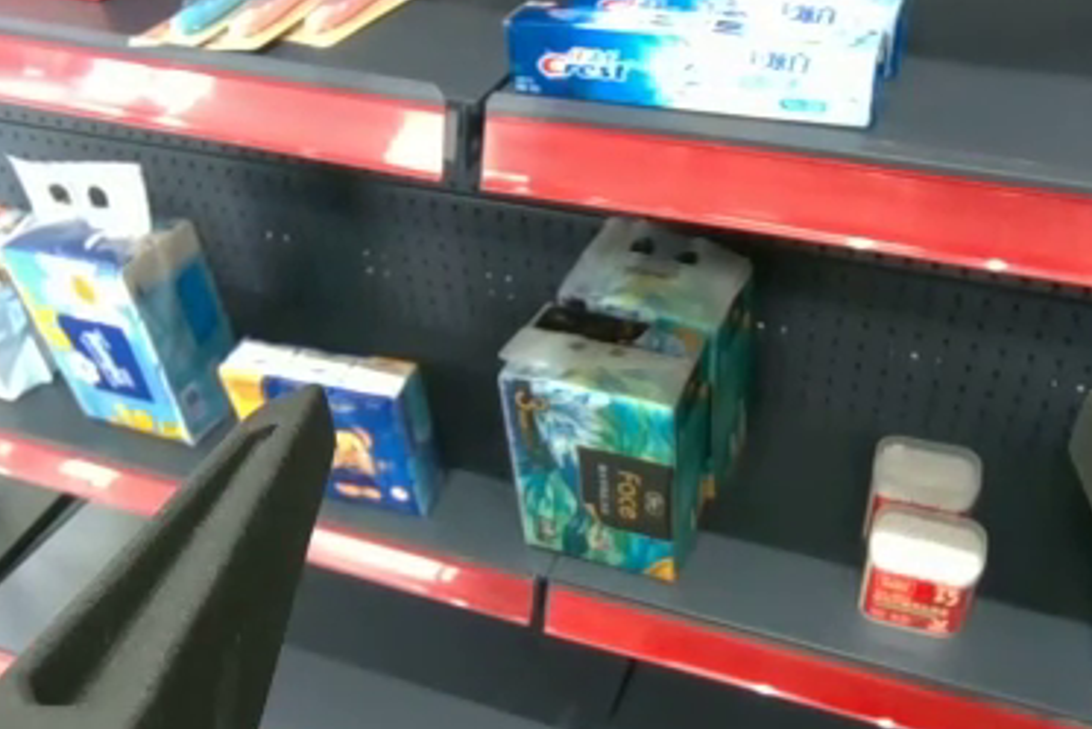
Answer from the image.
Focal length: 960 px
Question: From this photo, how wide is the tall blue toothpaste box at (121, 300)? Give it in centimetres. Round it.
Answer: I'd estimate 15 centimetres.

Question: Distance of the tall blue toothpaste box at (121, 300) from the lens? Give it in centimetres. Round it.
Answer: It's about 76 centimetres away.

